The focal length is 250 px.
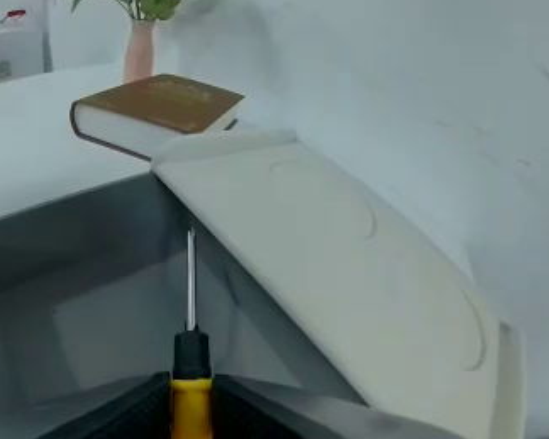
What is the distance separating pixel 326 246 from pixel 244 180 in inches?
2.39

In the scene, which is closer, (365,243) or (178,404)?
(178,404)

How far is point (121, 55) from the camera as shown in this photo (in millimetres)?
546

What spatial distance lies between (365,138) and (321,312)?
41.7cm

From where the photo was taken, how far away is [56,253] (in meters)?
0.11

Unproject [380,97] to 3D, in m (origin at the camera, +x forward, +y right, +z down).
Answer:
(0.418, 0.179, -0.197)

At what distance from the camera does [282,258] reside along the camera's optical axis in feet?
0.39

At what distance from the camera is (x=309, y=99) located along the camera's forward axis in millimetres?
462

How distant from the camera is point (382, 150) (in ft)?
1.49

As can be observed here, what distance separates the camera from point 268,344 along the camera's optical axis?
0.14m

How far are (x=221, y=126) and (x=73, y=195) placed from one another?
248mm

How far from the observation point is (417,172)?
1.452 feet

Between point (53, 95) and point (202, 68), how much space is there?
303mm

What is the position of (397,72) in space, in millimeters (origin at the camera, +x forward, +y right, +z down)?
(392, 203, -230)

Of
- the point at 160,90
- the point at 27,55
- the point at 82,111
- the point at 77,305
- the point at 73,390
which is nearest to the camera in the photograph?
the point at 73,390

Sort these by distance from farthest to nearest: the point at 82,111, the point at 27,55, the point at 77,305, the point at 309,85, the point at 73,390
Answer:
1. the point at 27,55
2. the point at 309,85
3. the point at 82,111
4. the point at 77,305
5. the point at 73,390

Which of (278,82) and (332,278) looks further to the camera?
(278,82)

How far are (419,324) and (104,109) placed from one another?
1.078 feet

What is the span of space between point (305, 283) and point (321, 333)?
2.3 centimetres

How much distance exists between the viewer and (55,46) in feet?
1.97

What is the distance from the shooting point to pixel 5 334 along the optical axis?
79mm

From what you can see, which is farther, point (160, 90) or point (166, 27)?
point (166, 27)

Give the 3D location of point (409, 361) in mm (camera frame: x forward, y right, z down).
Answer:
(105, 64, 60)
